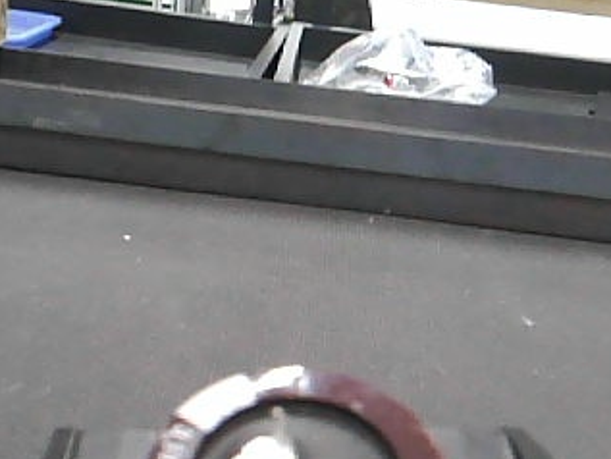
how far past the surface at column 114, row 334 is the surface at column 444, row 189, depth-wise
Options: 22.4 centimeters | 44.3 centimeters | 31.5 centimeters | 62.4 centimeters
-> 22.4 centimeters
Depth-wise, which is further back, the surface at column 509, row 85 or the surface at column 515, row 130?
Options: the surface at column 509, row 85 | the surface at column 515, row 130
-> the surface at column 509, row 85
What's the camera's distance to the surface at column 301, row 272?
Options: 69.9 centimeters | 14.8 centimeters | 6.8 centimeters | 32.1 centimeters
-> 69.9 centimeters
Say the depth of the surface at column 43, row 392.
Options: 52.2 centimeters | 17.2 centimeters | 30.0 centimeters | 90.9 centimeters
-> 52.2 centimeters
